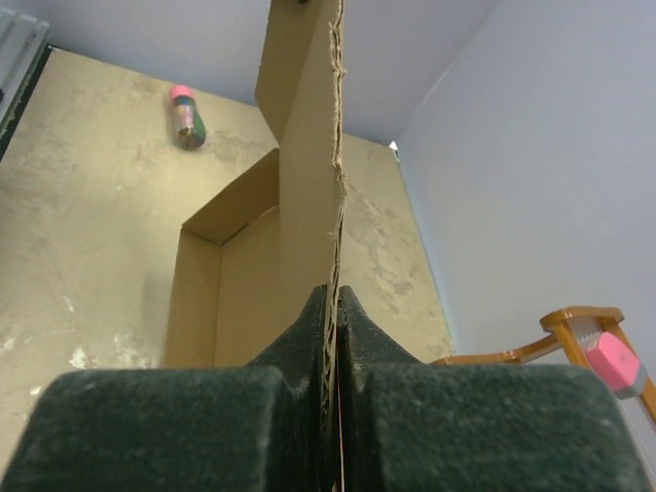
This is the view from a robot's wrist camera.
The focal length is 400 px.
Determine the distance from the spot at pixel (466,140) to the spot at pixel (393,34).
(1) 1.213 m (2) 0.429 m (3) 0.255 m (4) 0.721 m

3

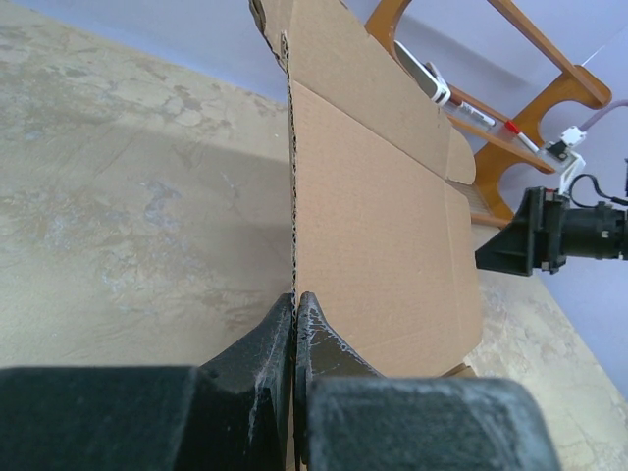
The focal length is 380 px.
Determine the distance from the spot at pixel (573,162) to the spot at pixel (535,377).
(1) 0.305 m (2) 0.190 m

1

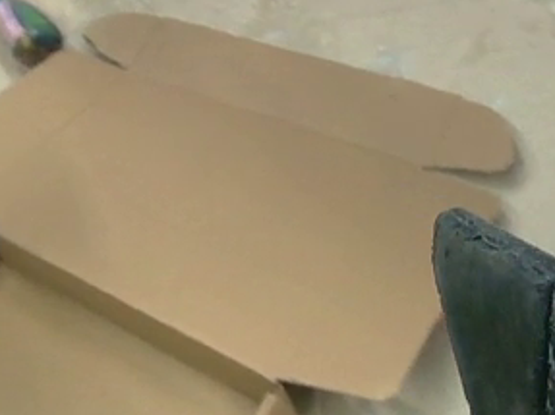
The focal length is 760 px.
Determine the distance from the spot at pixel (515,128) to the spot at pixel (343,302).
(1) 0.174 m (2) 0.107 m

1

